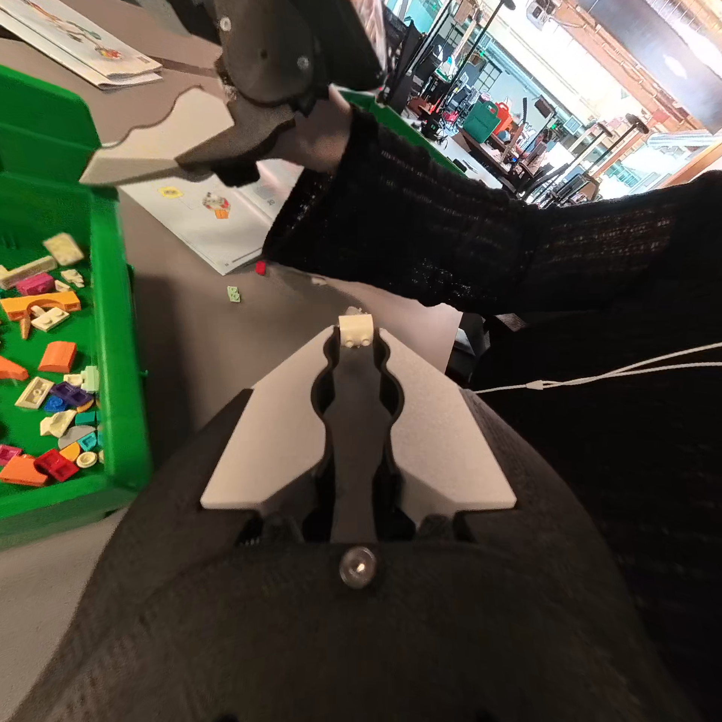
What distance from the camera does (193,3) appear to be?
170mm

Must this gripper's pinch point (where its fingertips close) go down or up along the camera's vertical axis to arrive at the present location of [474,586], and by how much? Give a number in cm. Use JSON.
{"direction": "down", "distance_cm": 5.1}

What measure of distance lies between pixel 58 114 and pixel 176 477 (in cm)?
22.0

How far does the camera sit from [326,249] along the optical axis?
0.282 m

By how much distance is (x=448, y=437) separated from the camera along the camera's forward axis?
79mm

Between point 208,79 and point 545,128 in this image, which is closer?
point 208,79

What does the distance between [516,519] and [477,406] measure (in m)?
0.034

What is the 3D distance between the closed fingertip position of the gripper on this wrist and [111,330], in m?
0.127

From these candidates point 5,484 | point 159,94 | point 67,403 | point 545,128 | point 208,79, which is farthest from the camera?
point 545,128

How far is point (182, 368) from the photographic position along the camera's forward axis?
0.703 ft

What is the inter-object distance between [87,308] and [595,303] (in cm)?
43.3

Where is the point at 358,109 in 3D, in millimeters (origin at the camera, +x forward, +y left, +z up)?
(229, 2, 191)

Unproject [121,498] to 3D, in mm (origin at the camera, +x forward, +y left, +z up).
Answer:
(108, 86, -49)

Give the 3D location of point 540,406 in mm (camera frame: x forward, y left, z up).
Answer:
(267, -159, -40)

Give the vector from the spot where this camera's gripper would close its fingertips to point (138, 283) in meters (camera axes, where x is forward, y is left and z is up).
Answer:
(0.080, 0.171, 0.044)

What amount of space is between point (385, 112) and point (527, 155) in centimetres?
477.4

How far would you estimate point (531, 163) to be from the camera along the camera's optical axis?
4289mm

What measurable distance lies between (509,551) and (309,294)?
0.307 meters

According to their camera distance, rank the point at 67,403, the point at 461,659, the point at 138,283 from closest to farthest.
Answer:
1. the point at 461,659
2. the point at 67,403
3. the point at 138,283

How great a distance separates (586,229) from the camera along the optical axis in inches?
11.31

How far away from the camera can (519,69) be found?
451.0 cm

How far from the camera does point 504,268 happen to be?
0.310m

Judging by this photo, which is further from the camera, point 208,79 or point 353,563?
point 208,79

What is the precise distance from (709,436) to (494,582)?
216mm

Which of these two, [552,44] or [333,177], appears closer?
[333,177]

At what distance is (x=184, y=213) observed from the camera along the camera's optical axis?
29.4 centimetres

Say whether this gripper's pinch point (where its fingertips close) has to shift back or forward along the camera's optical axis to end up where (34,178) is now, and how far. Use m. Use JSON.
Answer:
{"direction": "forward", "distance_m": 0.024}
